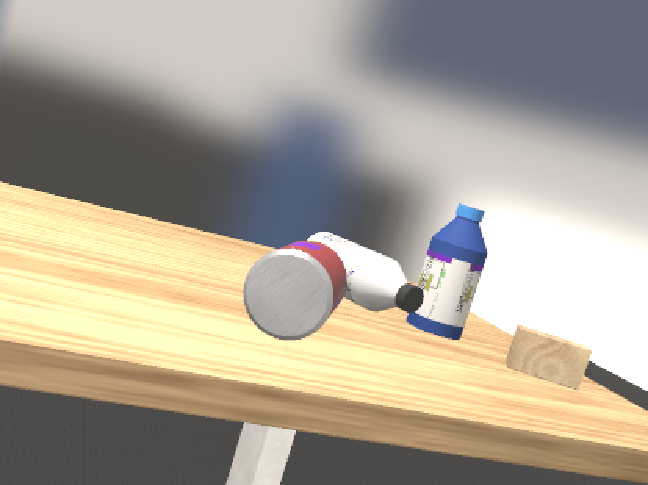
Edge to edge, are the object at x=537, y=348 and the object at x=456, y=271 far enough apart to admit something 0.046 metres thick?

yes

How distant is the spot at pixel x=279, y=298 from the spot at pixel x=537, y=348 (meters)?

approx. 0.299 metres

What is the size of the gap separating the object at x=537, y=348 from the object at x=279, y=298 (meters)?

approx. 0.189 metres

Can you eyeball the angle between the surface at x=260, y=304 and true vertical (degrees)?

approx. 0 degrees

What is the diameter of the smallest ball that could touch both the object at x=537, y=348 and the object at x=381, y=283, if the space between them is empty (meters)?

approx. 0.100 metres

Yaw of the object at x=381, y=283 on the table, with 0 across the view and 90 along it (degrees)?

approx. 52 degrees

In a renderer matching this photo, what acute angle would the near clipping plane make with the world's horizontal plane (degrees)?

approx. 84 degrees

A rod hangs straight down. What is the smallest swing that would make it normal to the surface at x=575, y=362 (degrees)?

approx. 90 degrees

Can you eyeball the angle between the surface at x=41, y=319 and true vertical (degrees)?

approx. 90 degrees

